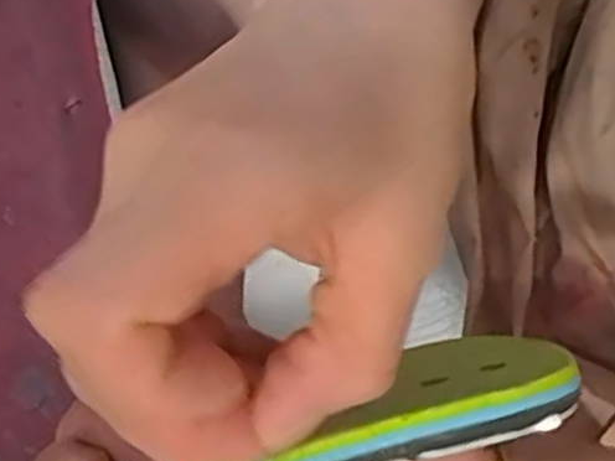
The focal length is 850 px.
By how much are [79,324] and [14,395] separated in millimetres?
171

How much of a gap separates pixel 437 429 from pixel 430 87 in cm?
7.6

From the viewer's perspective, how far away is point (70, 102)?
355mm

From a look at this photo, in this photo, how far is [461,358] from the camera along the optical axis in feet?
0.756

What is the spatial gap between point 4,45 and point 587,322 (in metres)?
0.272

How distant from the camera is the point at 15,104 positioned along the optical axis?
344 millimetres

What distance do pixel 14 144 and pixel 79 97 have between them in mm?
37

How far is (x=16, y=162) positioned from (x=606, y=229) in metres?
0.238

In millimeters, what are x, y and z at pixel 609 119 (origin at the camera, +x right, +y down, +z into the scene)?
(119, -43, 343)

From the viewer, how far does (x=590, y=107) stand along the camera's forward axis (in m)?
0.355

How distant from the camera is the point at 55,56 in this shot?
1.173 feet

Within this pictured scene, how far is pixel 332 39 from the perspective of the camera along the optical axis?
172 mm

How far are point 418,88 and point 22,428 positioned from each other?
7.48 inches

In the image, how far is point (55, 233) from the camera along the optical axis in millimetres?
319

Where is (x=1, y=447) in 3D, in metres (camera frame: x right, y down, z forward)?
(-0.104, 0.074, 0.284)

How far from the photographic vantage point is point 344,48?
6.71 inches

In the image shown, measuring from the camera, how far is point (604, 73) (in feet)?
1.153

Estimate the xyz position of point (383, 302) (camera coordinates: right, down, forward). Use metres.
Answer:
(0.016, 0.015, 0.178)
